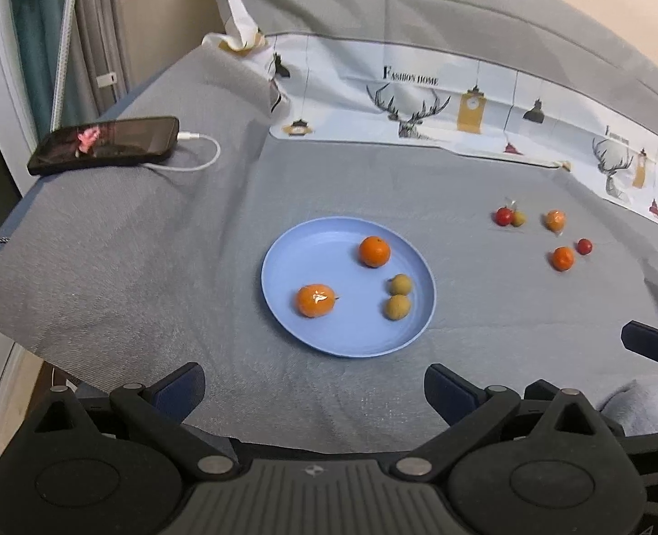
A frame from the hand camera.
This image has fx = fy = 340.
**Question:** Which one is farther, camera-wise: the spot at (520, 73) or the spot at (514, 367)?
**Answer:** The spot at (520, 73)

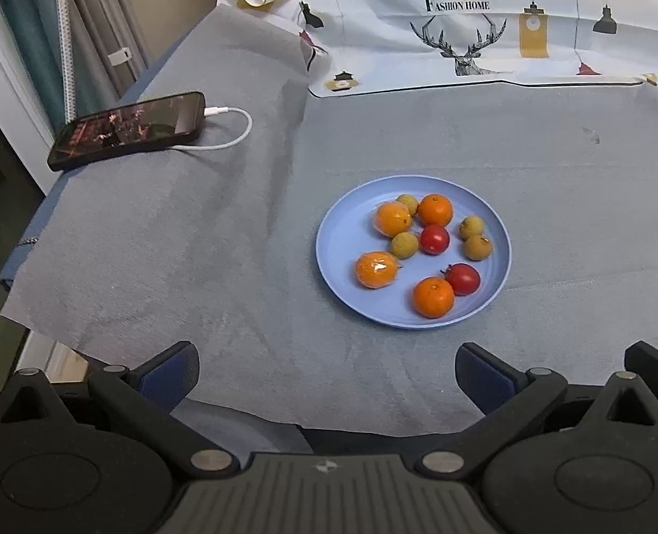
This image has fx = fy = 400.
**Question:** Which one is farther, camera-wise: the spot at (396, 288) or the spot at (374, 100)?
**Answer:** The spot at (374, 100)

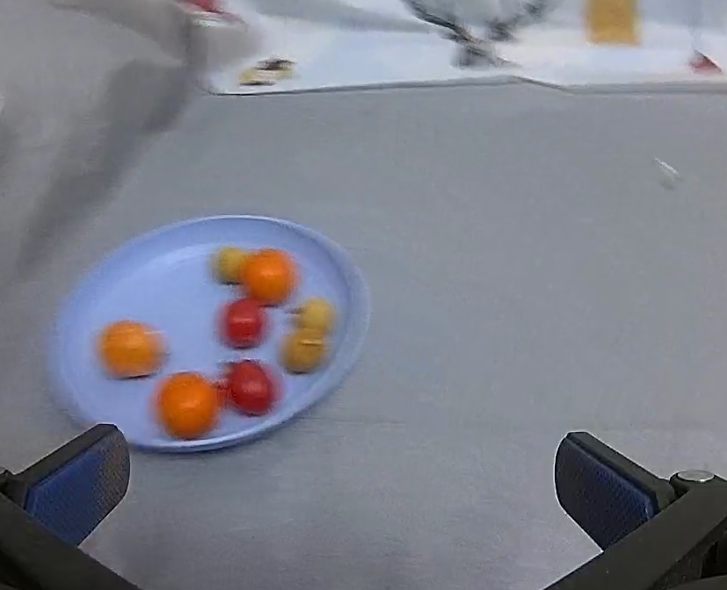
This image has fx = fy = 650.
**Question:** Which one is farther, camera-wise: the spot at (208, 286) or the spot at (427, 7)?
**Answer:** The spot at (427, 7)

